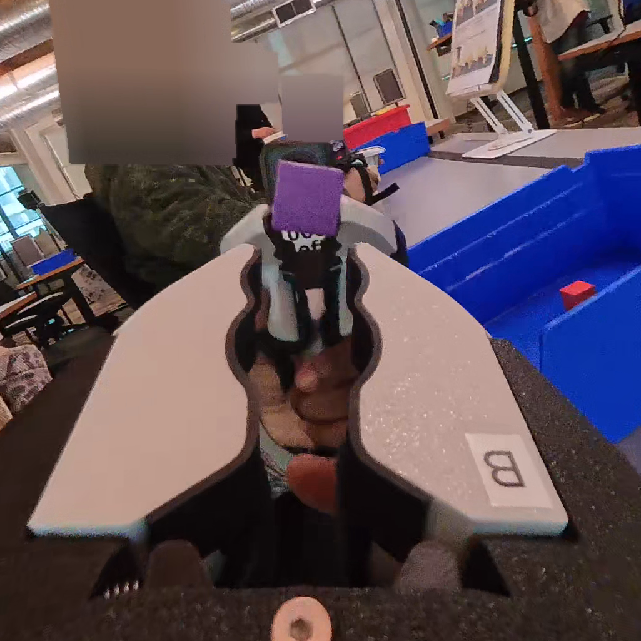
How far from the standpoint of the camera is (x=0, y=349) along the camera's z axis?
30.4cm

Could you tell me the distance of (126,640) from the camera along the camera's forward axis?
51 mm

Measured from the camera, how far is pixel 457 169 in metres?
1.19

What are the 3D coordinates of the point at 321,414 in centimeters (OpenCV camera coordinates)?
(0.0, 4.2, 23.5)

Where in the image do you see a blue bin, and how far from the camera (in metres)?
[620, 371], 0.290 metres

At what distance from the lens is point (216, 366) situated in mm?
88

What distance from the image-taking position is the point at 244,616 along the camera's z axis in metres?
0.05

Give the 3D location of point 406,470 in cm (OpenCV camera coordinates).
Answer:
(1.2, 2.0, 7.2)

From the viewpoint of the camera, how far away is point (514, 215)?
0.48 metres

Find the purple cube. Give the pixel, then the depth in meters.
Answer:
(307,199), 0.152 meters

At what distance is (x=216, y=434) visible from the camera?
0.08 metres

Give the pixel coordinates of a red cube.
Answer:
(578,292)

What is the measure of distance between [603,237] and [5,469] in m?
0.56

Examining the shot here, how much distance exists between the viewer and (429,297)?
0.349ft
